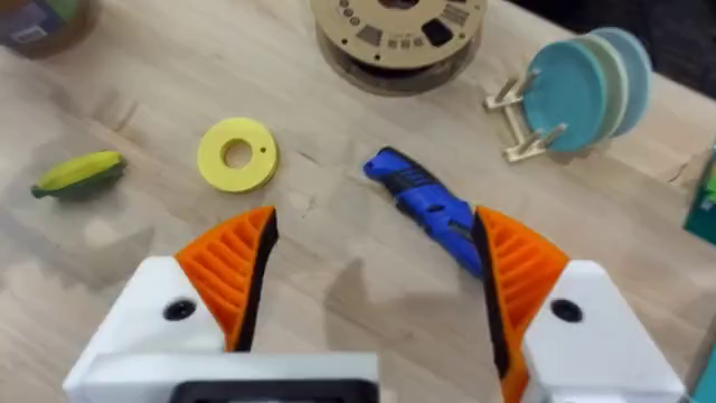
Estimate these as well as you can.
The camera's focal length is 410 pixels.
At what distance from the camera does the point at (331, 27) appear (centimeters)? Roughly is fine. 45cm
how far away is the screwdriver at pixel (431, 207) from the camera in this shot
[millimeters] 426mm
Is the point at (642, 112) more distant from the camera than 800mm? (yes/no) No
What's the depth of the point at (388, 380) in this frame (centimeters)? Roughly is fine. 42cm
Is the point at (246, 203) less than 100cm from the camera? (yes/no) Yes
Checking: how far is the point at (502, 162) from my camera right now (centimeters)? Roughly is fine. 48cm
